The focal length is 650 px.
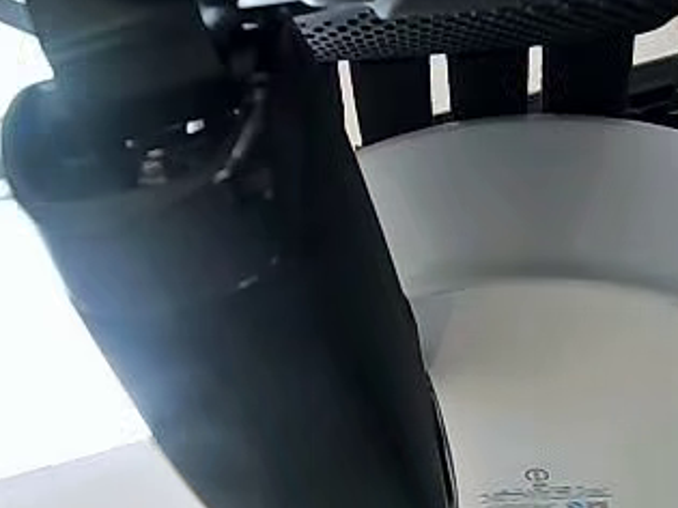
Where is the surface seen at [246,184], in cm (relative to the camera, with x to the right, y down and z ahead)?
(-0.8, -0.6, 5.8)

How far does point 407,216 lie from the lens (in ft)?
0.407

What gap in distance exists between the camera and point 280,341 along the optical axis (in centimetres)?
6.6

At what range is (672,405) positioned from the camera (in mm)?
128

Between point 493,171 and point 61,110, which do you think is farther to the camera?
point 493,171

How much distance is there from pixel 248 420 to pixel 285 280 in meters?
0.019

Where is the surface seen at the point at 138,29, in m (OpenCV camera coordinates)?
(-0.017, -0.019, 0.056)

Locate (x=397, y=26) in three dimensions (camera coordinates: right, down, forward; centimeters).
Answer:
(1.0, -3.9, 10.7)

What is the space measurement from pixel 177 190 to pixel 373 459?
39 millimetres

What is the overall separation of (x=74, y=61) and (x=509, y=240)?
0.079 metres

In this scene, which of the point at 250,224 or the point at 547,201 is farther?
the point at 547,201

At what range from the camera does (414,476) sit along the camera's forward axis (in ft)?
0.263

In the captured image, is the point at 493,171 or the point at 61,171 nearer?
the point at 61,171

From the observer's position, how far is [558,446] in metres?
0.145

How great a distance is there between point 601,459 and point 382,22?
4.27 inches

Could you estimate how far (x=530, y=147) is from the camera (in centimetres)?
12.0

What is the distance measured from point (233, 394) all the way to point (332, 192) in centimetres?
2.4

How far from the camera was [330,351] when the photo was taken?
0.222 feet

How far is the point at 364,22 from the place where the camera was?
109mm

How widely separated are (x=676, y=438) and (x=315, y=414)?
0.331 ft

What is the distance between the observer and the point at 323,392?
70mm
